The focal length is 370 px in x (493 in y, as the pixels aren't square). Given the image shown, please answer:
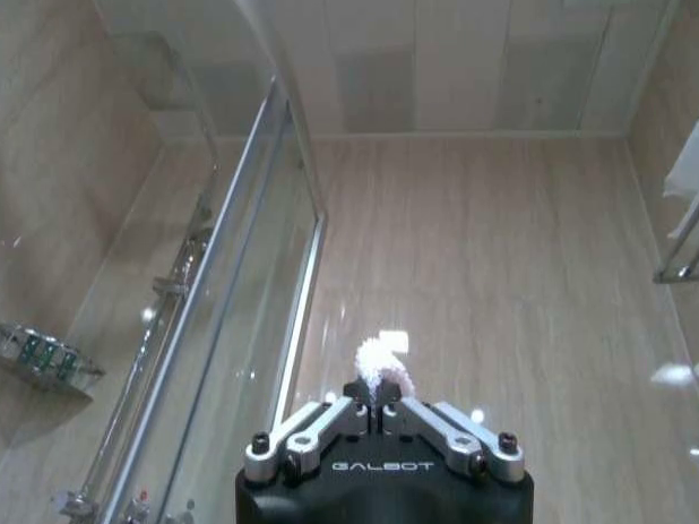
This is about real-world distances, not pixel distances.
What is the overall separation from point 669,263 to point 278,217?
91.8 cm

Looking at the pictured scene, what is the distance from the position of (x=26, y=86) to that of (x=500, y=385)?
1596mm

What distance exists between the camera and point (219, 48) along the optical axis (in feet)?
4.565

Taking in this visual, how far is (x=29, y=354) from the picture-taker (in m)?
1.100

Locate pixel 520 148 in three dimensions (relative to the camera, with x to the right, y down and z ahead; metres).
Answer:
(0.653, -0.323, 1.391)

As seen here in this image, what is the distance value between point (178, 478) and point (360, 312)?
0.657 m

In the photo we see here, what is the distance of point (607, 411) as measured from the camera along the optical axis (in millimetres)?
940

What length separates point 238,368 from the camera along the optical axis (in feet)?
2.740

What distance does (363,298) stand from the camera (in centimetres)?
119.5

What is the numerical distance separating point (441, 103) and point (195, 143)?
1.095 metres

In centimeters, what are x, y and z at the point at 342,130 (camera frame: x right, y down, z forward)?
(-2.9, -40.7, 152.5)

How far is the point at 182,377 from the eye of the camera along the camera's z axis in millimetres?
658

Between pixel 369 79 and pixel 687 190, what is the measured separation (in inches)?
38.41

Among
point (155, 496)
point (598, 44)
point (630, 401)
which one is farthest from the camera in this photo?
point (598, 44)

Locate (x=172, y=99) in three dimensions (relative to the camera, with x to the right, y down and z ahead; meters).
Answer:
(-0.607, -0.420, 1.267)

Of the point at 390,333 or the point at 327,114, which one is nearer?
the point at 390,333

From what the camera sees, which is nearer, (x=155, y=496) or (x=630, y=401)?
(x=155, y=496)

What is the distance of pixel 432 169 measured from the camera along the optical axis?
1.406m

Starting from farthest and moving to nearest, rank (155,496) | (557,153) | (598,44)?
(557,153), (598,44), (155,496)

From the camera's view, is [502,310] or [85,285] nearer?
[502,310]

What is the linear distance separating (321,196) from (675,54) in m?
1.131

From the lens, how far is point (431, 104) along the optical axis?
1398 millimetres

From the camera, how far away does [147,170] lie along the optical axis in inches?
64.50
